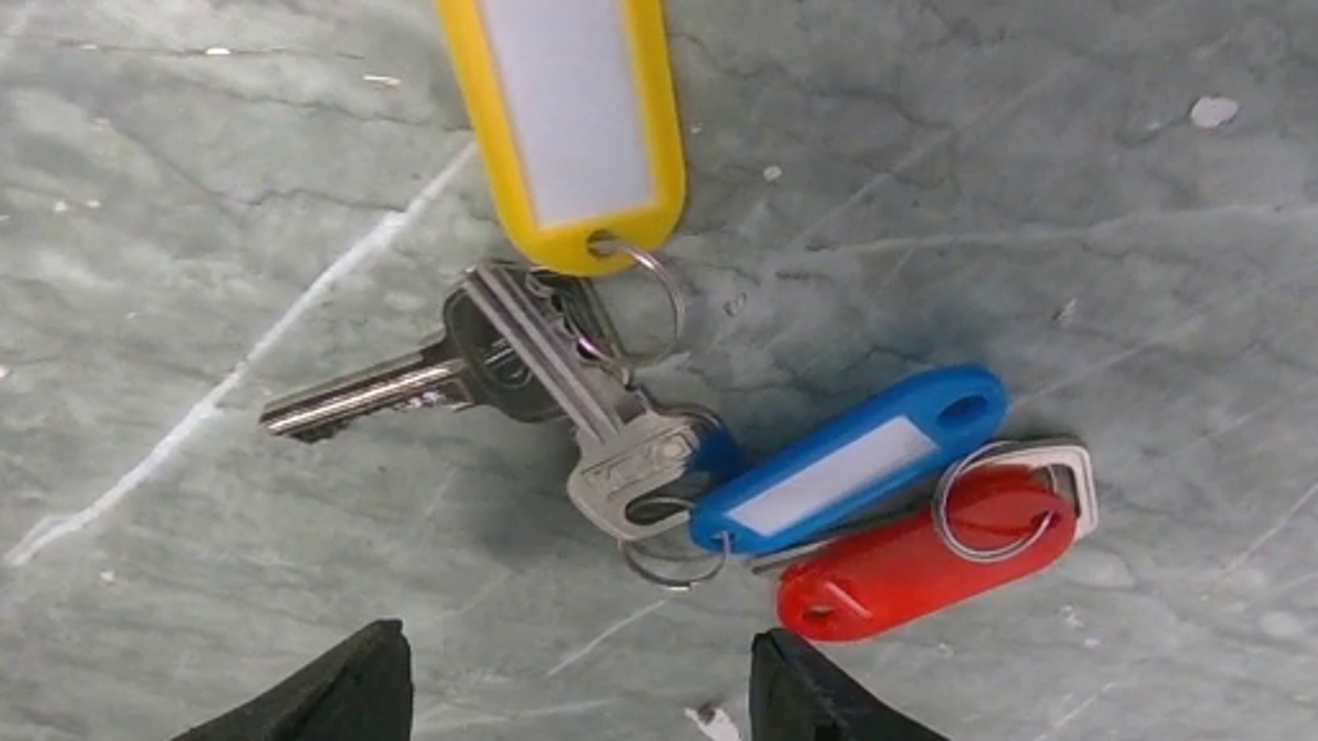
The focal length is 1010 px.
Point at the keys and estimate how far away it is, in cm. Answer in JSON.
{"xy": [550, 385], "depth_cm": 13.7}
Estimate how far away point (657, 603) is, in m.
0.173
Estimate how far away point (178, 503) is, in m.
0.158
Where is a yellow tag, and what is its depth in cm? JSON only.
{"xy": [550, 83], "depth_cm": 10.6}
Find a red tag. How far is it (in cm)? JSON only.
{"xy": [921, 575], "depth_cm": 15.8}
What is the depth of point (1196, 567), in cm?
16.2
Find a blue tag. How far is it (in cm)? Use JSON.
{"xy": [844, 467], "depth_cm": 14.0}
